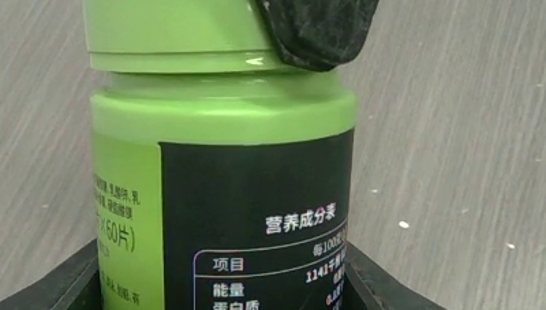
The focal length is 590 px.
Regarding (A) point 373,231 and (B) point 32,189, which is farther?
(B) point 32,189

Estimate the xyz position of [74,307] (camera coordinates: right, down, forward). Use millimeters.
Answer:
(-34, 26, 98)

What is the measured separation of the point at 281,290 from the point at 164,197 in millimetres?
25

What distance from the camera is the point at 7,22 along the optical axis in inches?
20.60

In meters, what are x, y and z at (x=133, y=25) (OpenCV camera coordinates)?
(-0.021, -0.019, 0.088)

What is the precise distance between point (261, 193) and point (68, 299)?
0.038 metres

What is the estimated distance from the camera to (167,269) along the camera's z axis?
0.307ft

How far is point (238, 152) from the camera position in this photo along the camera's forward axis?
88 mm

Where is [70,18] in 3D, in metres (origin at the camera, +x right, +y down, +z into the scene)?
(-0.179, -0.120, 0.512)

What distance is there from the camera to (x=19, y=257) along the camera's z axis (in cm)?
40.5

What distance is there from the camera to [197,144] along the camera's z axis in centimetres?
8.8

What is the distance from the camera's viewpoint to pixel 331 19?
8.3cm

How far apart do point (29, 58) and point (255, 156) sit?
0.466 metres

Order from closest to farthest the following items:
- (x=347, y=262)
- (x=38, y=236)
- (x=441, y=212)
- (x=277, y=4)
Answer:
1. (x=277, y=4)
2. (x=347, y=262)
3. (x=441, y=212)
4. (x=38, y=236)

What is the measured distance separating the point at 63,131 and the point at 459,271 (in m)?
0.305

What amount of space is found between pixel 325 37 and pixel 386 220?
1.004 ft

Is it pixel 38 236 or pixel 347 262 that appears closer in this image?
pixel 347 262

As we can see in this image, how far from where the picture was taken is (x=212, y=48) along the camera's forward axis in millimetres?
85

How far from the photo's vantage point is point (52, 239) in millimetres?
408

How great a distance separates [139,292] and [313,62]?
0.047m

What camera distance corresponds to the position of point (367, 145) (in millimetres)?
405

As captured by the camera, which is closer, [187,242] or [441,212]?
[187,242]

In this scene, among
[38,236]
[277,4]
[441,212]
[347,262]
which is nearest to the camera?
[277,4]
